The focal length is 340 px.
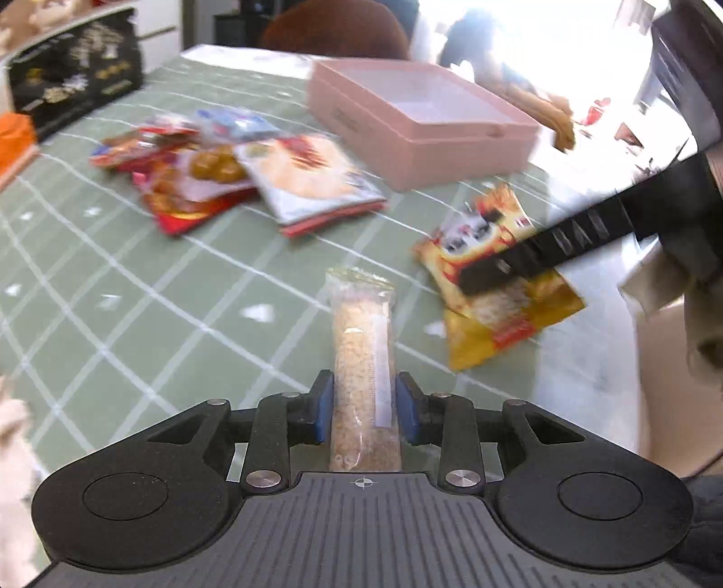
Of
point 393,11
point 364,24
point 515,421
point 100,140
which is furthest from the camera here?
point 393,11

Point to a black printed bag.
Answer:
(76,76)

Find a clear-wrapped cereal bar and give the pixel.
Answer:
[361, 357]

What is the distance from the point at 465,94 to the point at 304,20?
2.801 feet

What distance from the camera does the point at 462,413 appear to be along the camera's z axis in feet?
0.29

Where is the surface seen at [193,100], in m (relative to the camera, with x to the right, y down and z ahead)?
(-0.231, -0.273, 0.363)

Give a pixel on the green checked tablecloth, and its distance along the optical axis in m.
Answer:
(135, 289), 0.184 m

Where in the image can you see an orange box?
(14,135)

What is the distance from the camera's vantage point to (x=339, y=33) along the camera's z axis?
32.59 inches

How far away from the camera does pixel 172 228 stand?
0.678 feet

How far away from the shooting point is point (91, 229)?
206 millimetres

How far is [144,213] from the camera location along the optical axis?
8.83 inches

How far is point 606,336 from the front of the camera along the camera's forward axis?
22.5 centimetres

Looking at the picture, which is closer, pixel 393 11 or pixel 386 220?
pixel 386 220

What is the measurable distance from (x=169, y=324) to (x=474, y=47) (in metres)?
2.09

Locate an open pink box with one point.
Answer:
[420,121]

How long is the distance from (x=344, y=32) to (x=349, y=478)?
1.16 meters

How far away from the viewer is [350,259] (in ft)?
0.74

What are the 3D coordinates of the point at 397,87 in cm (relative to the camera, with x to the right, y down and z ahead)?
(5.0, -29.5, 40.6)

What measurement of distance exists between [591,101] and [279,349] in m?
4.80

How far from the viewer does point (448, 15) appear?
1.73 m

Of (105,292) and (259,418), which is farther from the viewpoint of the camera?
(105,292)
